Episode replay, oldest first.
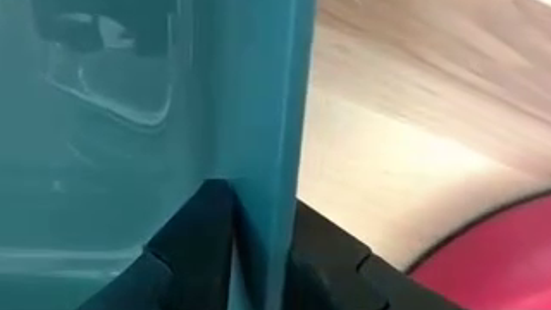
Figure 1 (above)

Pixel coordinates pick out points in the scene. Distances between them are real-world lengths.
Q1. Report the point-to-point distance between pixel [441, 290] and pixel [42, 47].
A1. 13 cm

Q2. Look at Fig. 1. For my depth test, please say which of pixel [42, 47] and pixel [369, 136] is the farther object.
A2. pixel [369, 136]

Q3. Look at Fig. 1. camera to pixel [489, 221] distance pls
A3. 18 cm

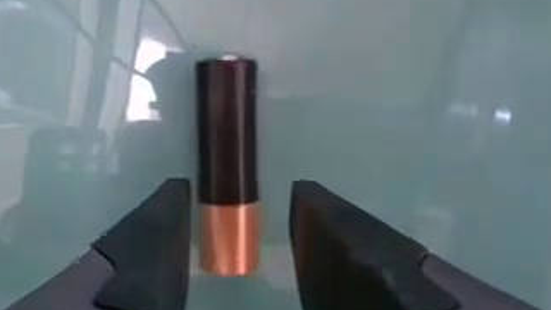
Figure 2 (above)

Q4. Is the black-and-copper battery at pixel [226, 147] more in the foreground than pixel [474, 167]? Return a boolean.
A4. true

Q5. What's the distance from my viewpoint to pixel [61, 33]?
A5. 13 cm

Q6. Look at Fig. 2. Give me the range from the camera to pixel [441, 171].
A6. 15 cm

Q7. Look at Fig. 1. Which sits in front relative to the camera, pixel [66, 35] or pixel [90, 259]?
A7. pixel [66, 35]

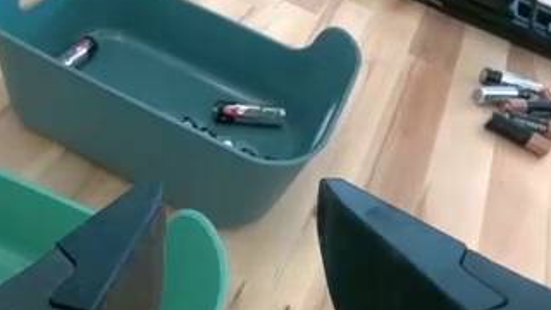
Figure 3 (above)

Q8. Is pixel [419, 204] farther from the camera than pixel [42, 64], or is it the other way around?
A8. pixel [419, 204]

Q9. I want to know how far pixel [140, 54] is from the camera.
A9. 40 cm

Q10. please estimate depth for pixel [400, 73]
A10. 49 cm

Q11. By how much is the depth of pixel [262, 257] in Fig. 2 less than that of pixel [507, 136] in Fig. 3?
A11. 33 cm

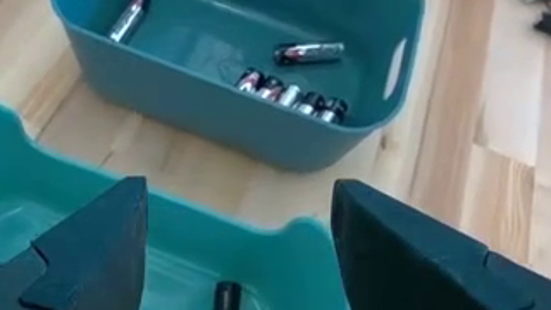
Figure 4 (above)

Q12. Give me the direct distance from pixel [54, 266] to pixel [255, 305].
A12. 25 cm

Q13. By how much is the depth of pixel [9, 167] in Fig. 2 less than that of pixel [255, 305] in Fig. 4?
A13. 18 cm

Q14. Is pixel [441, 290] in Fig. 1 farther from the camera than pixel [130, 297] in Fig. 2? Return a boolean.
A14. true

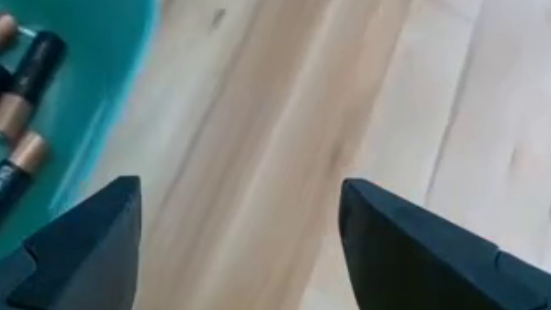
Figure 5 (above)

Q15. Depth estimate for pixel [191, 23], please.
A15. 27 cm

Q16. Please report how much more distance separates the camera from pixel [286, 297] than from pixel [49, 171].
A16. 4 cm

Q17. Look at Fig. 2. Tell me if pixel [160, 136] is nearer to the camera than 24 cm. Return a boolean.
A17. true

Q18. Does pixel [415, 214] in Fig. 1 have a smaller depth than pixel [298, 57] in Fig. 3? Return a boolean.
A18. true

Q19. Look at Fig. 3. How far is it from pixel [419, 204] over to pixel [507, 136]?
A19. 13 cm

